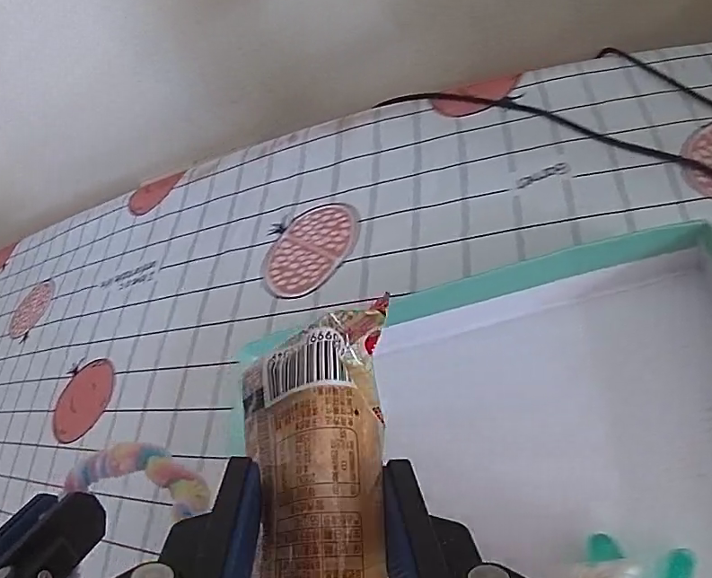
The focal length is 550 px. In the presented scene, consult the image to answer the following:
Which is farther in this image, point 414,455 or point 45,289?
point 45,289

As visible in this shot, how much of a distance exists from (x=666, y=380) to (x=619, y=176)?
4.69 inches

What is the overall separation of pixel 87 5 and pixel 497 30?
13.94 inches

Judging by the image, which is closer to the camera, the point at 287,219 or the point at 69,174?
the point at 287,219

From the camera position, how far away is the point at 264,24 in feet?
1.39

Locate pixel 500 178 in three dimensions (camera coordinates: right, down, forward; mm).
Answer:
(82, -63, 304)

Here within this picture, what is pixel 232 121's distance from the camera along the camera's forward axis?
0.51 meters

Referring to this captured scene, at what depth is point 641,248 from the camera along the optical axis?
0.705 feet

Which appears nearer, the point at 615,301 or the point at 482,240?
the point at 615,301

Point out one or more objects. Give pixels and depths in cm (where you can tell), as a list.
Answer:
- ring [133,464]
- brown wrapped snack bar [317,468]: 10.9 cm

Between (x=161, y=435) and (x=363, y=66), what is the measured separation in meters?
0.33

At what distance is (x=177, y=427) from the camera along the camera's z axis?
1.005ft

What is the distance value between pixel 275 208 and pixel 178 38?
0.21 meters

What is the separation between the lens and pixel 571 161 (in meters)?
0.29

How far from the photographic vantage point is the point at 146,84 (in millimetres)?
484

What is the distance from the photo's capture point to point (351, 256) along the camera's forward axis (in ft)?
1.05

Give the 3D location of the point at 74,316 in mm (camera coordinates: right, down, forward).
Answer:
(-238, 21, 428)

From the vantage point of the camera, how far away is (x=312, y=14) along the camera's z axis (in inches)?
16.16
